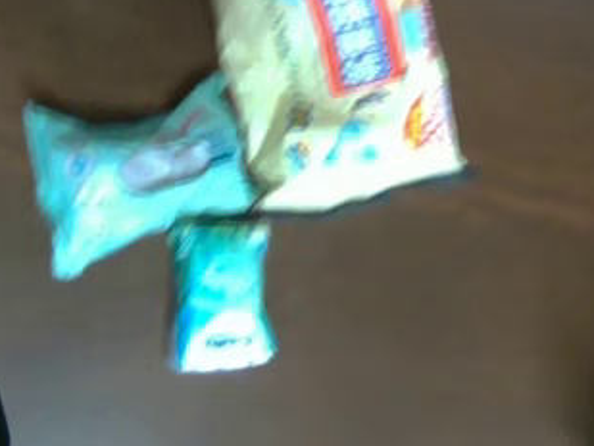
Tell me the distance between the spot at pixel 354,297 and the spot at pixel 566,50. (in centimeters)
26.3cm
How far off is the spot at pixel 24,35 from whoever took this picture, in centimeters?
32.0cm
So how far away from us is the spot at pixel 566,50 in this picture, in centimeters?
47.4cm
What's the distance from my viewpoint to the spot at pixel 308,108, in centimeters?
34.0cm
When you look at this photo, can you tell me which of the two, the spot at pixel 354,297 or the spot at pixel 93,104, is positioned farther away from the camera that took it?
the spot at pixel 354,297
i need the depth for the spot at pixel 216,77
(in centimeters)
33.8cm
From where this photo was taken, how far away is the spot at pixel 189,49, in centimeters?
35.5cm
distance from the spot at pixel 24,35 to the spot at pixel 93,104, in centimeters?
4.9cm
